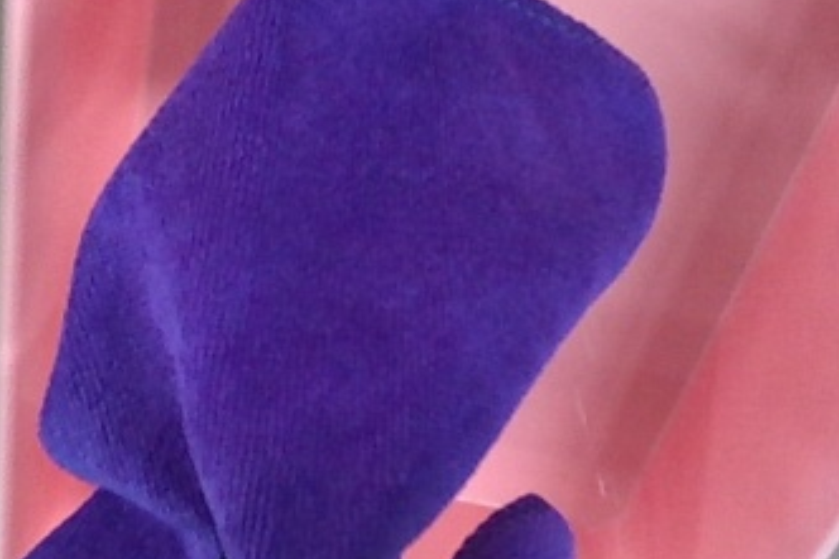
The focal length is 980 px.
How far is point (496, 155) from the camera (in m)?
0.149
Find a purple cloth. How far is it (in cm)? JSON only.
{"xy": [387, 190], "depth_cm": 14.6}
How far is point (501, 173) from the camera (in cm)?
14.8
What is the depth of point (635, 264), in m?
0.346
